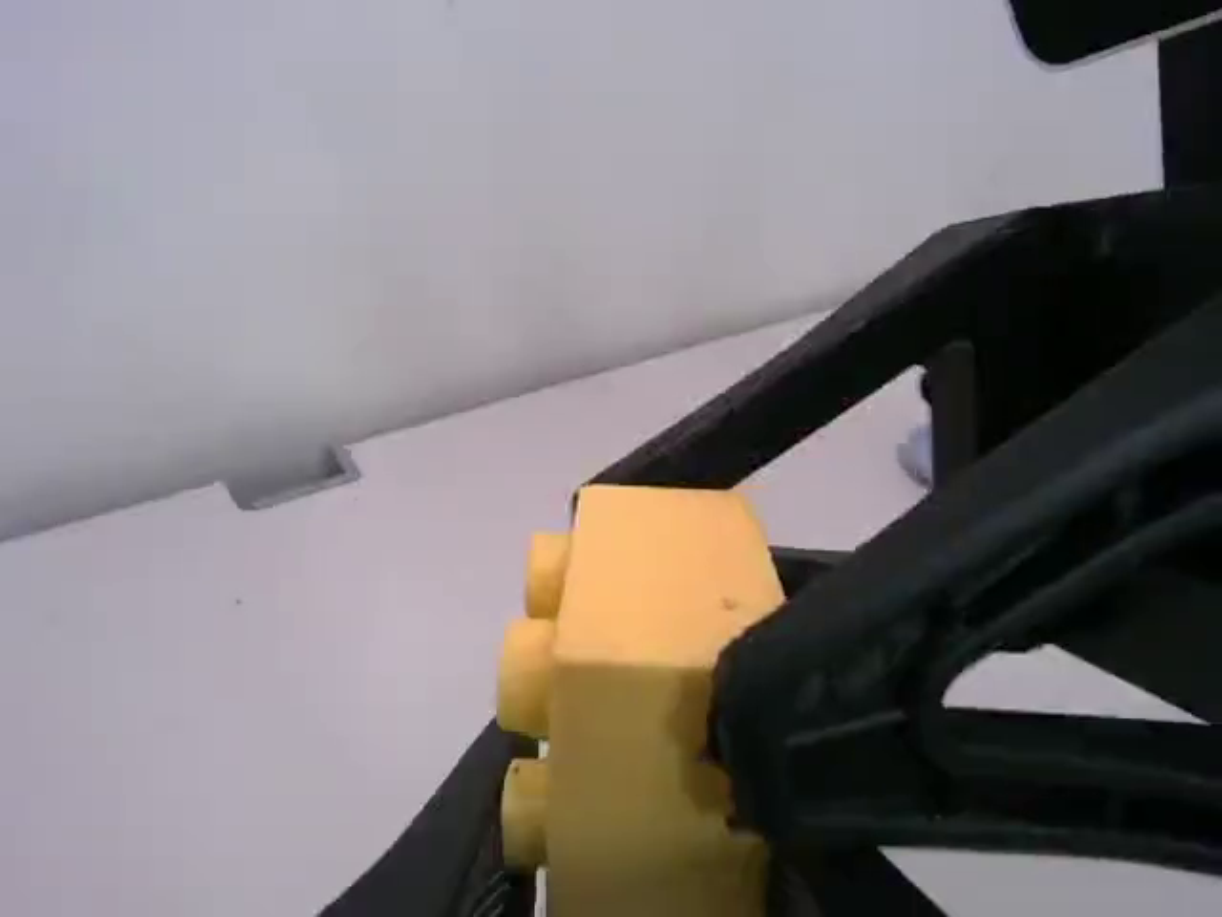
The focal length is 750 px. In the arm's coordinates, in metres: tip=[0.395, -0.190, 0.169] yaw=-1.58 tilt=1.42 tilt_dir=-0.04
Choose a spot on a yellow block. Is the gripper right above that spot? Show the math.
Yellow block: pixel (659, 633)
Where the gripper would land: (631, 736)
Offset right in the image ≈ -0.004 m
Offset up in the image ≈ -0.018 m (measured parallel to the ground, though from here the point appears above the landing spot)
Image right, in the arm's axes = (cos(yaw), sin(yaw)) = (cos(-1.58), sin(-1.58)) = (-0.009, -1.000)
Image up, in the arm's axes = (-sin(yaw), cos(yaw)) = (1.000, -0.009)
Move = offset right * image right + offset up * image up = -0.004 * (-0.009, -1.000) + (-0.018) * (1.000, -0.009) = (-0.018, 0.004) m
New position = tip + move = (0.395, -0.190) + (-0.018, 0.004) = (0.377, -0.186) m
Length of the move = sqrt((-0.018)^2 + 0.004^2) = 0.018 m
Lined up (within 0.02 m)? 0.018 < 0.02, so yes
